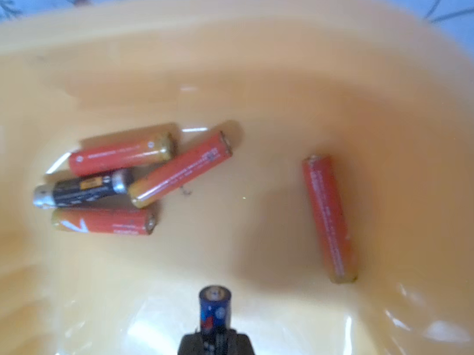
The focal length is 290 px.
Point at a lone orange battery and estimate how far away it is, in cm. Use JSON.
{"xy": [328, 221], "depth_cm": 10.6}
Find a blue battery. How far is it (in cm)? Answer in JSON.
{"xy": [214, 308], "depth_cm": 8.7}
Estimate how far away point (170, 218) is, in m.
0.12
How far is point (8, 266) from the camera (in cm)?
12.5
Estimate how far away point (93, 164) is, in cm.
11.9
